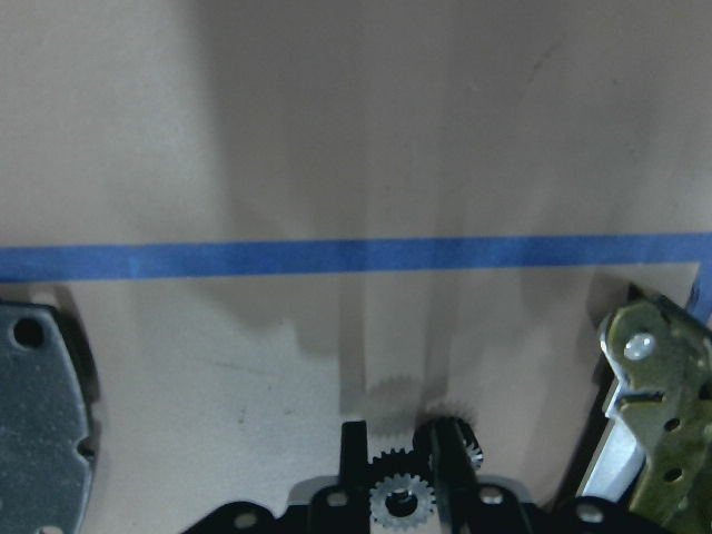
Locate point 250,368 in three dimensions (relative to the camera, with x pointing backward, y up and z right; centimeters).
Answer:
(-15.3, -3.0, -3.2)

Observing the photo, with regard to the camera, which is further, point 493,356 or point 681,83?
point 493,356

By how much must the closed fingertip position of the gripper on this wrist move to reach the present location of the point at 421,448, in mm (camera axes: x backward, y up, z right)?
(-5, 0, 7)

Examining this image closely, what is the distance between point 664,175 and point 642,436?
8.4cm

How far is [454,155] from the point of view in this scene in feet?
0.433

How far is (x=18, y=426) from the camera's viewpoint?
139mm

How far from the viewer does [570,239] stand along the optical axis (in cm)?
14.9

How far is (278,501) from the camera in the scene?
0.180 meters

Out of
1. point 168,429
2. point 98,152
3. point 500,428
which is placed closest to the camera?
point 98,152

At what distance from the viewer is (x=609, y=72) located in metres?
0.128

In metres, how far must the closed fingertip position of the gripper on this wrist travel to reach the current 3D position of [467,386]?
0.031

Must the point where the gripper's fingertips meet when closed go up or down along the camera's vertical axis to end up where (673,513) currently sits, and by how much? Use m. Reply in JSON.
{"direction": "down", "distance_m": 0.032}

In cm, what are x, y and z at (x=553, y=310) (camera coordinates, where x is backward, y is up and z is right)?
(-15.9, -1.3, 6.0)

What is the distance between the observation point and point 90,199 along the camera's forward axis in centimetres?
12.4

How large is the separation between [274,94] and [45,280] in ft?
0.247

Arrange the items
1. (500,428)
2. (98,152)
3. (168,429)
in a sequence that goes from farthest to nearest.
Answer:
(500,428), (168,429), (98,152)

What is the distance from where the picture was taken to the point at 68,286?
0.435ft

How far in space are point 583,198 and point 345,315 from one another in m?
0.074

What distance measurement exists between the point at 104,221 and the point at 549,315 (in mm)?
128

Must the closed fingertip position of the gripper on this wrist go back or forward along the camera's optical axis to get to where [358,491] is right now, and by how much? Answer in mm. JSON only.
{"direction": "back", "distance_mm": 43}

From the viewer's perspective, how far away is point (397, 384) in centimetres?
16.4

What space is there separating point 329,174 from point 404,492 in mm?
98

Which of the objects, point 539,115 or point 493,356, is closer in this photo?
point 539,115

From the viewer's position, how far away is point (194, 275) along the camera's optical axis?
136 mm

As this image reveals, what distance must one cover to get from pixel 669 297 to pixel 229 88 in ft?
0.475

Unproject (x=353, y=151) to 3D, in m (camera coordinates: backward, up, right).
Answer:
(-0.128, 0.029, -0.001)

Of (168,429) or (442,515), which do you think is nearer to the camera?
(442,515)
